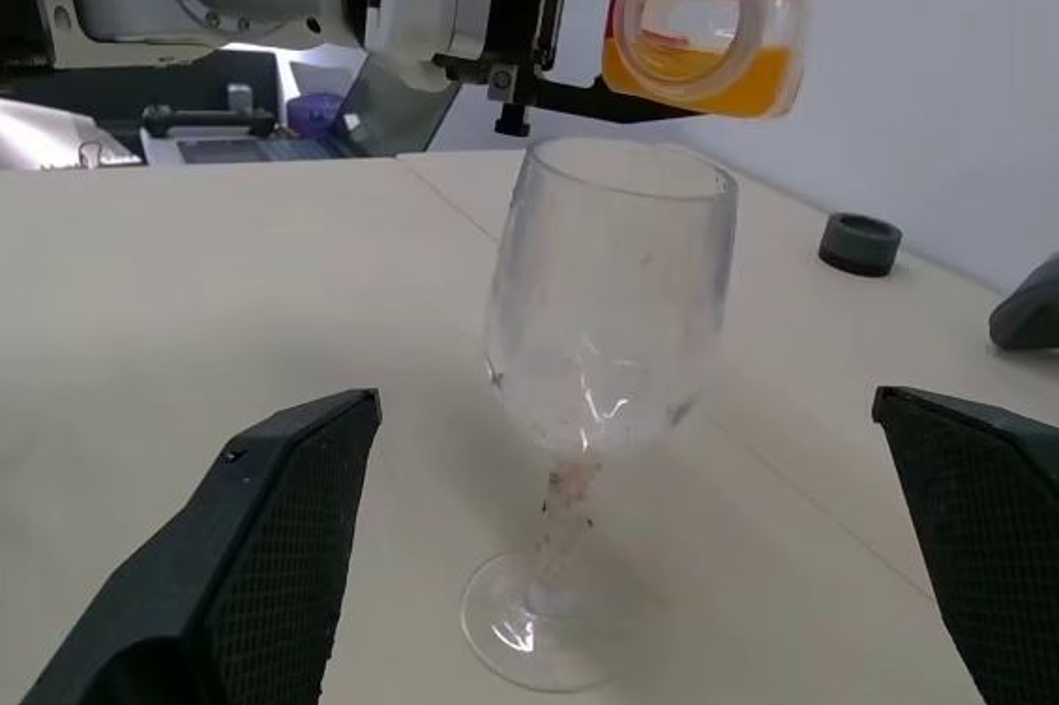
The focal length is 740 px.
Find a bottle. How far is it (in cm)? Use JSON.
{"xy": [724, 62], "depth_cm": 20.0}
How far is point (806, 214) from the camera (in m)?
0.749
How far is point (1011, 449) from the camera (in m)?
0.075
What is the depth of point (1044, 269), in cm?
50.7
